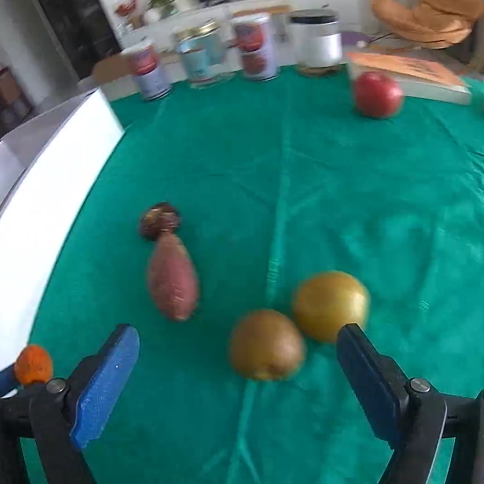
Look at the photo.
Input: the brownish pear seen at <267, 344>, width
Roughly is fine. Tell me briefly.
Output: I'd estimate 45 mm.
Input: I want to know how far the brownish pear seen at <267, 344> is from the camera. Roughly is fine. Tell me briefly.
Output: The depth is 150 mm.
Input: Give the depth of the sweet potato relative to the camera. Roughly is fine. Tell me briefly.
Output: The sweet potato sits about 197 mm away.
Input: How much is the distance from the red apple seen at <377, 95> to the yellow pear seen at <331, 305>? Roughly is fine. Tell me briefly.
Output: Approximately 266 mm.
